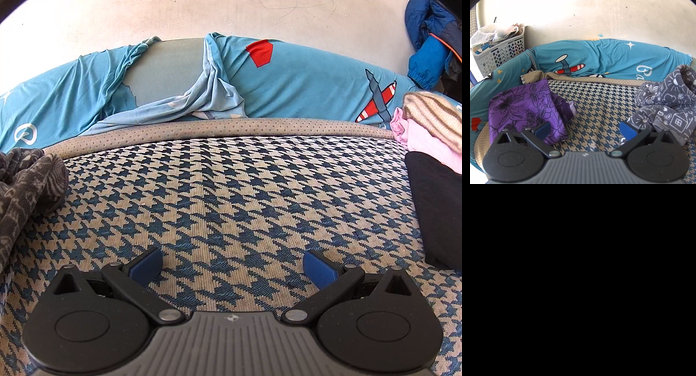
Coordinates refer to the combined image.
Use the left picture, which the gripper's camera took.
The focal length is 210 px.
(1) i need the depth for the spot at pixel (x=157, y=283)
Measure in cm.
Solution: 13.3 centimeters
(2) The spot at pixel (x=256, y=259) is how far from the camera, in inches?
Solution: 5.9 inches
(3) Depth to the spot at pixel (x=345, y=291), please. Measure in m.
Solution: 0.066 meters
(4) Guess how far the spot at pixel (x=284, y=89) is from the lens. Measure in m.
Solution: 0.340 meters
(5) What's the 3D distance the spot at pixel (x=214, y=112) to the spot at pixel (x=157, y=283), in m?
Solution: 0.274 meters
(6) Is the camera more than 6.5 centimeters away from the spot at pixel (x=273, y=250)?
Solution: yes
